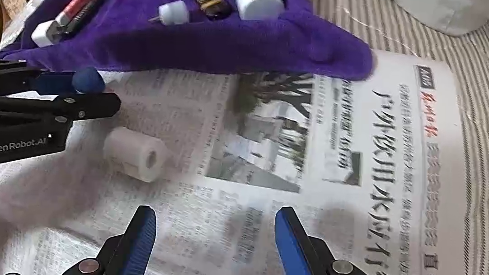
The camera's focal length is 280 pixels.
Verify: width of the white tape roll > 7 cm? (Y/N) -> N
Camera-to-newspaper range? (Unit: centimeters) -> 15.0 cm
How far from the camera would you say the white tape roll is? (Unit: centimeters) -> 15.9 cm
